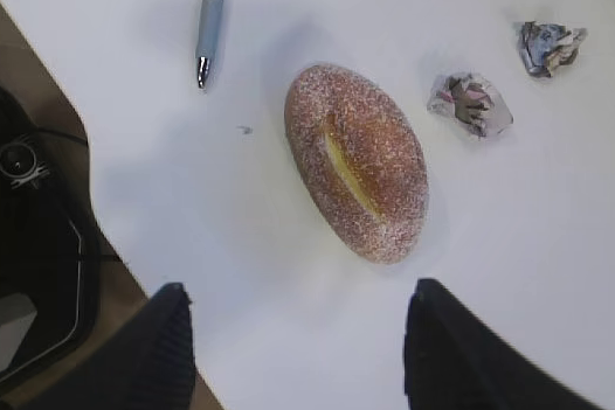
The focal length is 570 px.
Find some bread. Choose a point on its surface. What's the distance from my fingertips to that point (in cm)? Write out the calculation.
Where the fingertips would meet: at (296, 296), depth ~ 12.1 cm
Bread: at (356, 148), depth ~ 28.4 cm
Forward = object depth - fingertip depth = 28.4 - 12.1 = 16.3 cm
Right of the fingertips ~ 2.8 cm
Down from the fingertips ~ -3.9 cm
Distance = sqrt(forward**2 + right**2 + down**2) = sqrt(16.3**2 + 2.8**2 + (-3.9)**2) = 17.0 cm
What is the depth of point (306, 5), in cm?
35.0
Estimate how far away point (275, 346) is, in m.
0.323
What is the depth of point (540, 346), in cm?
35.9
